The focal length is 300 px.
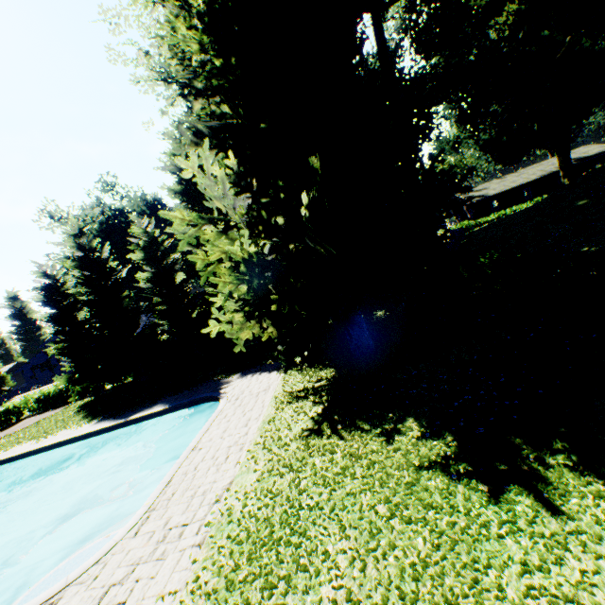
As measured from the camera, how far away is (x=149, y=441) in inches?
647

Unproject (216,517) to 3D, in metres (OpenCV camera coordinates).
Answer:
(-1.89, 4.75, 6.69)

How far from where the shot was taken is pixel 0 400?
196 ft

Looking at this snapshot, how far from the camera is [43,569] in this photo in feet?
34.9

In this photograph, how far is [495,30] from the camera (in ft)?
32.6

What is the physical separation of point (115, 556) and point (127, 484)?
9243 mm

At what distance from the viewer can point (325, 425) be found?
28.5ft

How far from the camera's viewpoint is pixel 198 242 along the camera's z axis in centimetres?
2181

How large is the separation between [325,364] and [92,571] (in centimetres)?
948

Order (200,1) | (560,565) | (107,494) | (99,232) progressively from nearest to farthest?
(560,565) → (200,1) → (107,494) → (99,232)

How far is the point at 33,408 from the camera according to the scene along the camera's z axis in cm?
3017

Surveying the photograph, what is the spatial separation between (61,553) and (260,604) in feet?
37.7

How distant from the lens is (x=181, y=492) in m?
8.05

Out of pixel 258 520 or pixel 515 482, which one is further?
pixel 258 520

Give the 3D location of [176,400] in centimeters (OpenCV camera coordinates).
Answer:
(-696, 539, 1667)

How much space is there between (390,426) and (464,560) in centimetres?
345

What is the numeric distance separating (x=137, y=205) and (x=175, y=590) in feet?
149

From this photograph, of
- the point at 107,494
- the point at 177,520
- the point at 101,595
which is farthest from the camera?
the point at 107,494

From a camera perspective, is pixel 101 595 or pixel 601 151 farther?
pixel 601 151

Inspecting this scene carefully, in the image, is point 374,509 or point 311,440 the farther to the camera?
point 311,440

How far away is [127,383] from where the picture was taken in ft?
91.3

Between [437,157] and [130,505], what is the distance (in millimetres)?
16973

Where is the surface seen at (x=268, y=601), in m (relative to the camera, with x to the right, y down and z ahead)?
(-0.50, 4.50, 4.55)
